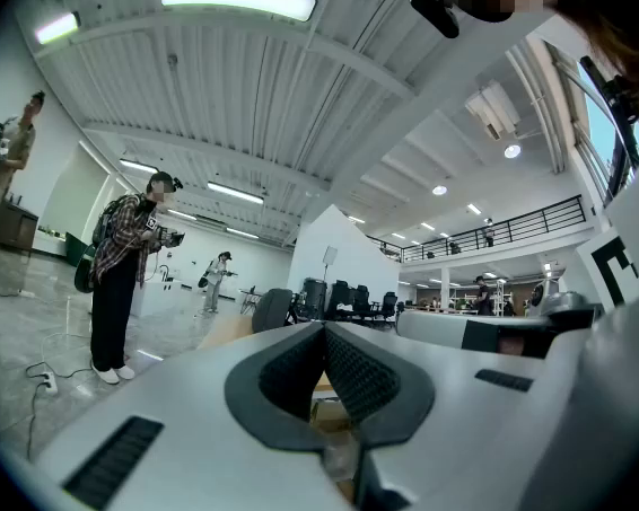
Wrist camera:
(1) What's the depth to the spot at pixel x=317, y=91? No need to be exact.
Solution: 135 centimetres
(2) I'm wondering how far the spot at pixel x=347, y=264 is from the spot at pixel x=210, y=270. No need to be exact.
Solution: 361 centimetres
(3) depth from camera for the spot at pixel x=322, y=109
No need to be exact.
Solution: 157 centimetres
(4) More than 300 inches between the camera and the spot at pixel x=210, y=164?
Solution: no
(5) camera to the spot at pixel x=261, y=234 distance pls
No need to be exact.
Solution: 538 centimetres
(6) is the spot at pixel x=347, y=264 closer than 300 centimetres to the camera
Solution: no
